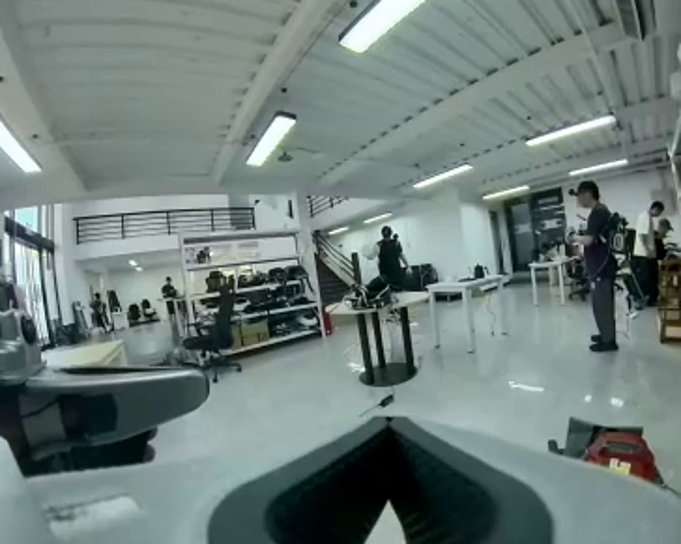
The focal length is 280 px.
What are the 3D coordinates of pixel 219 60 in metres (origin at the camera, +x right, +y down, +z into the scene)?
(-1.023, -1.680, 1.957)

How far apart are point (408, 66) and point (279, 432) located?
10.699 ft

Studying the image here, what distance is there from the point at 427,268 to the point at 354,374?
2.826 metres

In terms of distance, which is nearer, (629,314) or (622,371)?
(622,371)

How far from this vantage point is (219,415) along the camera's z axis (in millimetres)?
2244

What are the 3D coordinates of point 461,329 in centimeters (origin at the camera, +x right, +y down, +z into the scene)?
(167.1, 82.0, 366.6)

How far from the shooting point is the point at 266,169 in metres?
4.339

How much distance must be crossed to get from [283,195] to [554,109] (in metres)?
4.371

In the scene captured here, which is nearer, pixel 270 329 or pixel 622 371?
pixel 622 371

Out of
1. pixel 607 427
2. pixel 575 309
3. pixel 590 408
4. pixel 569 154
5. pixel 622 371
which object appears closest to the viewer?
pixel 607 427

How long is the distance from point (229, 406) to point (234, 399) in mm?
143

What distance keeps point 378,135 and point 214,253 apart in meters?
2.877

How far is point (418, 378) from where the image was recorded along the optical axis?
2393 millimetres

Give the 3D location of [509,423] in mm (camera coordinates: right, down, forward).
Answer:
(995, 929, 1389)

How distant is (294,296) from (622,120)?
5598 millimetres

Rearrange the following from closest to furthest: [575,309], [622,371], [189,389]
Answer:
[189,389]
[622,371]
[575,309]

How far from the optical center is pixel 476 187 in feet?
15.504

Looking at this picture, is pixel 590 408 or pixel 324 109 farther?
pixel 324 109

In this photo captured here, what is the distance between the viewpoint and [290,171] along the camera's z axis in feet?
15.001

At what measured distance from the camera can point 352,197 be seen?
4.957 m

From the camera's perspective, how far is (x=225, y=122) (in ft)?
9.407

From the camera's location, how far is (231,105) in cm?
259.3

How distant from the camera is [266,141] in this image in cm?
274.7
